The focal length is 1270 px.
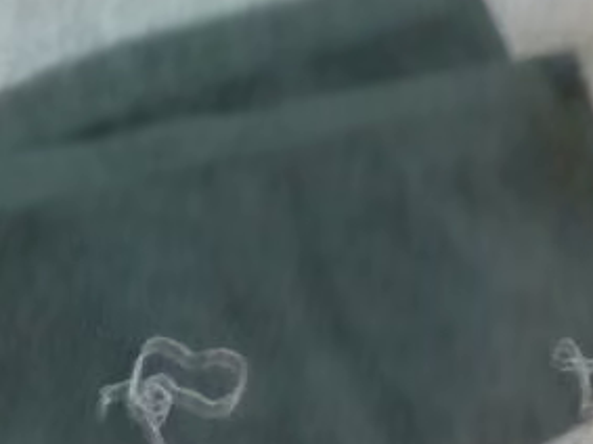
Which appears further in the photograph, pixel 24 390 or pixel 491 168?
pixel 491 168

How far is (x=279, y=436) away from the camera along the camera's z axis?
0.323m

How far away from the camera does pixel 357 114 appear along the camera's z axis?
1.279 feet

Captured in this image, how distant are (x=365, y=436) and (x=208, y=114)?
0.099 metres

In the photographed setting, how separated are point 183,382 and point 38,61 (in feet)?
0.308

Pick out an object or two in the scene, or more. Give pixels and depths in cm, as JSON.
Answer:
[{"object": "folded towel", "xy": [200, 308], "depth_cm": 32.4}]

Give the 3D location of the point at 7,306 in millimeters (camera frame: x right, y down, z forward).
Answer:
(-66, 19, 293)

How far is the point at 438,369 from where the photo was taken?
14.27 inches

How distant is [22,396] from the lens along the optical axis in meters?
0.286

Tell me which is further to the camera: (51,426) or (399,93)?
(399,93)

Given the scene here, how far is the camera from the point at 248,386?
0.324m

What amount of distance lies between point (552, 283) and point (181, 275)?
140 mm

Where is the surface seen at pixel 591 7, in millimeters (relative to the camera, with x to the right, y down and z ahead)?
(115, -84, 499)

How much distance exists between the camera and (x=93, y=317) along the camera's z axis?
30.5cm

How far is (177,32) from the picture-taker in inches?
14.29

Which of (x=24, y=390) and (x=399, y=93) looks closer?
(x=24, y=390)

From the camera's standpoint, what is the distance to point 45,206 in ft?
1.018

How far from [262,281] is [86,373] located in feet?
0.197
